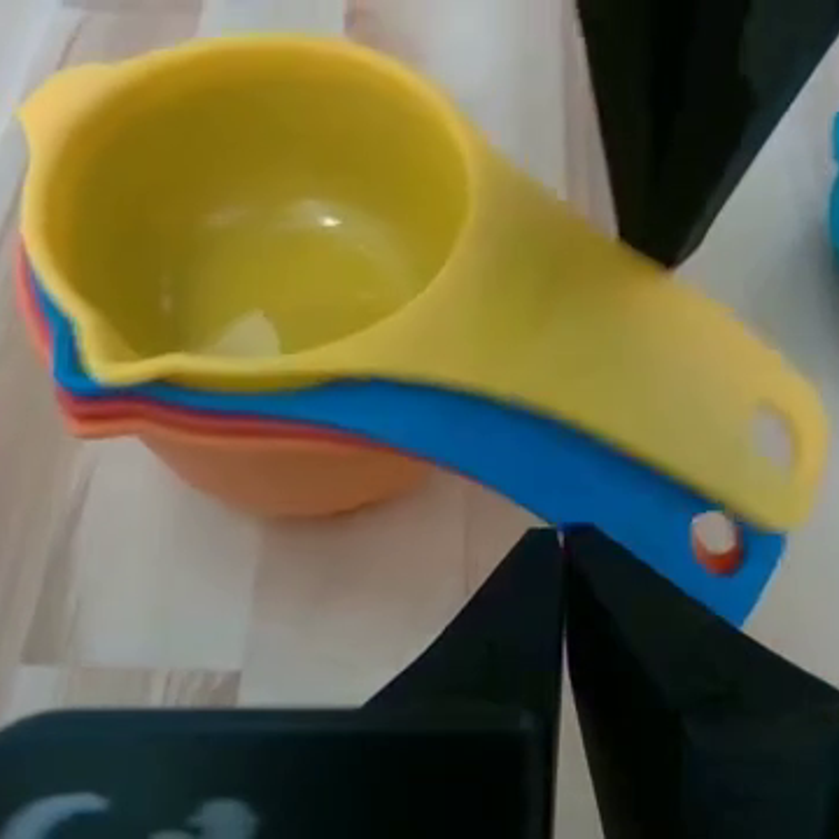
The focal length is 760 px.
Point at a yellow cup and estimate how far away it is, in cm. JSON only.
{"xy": [287, 234], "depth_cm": 15.5}
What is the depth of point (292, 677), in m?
0.152
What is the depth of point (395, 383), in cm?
11.3
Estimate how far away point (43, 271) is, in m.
0.114
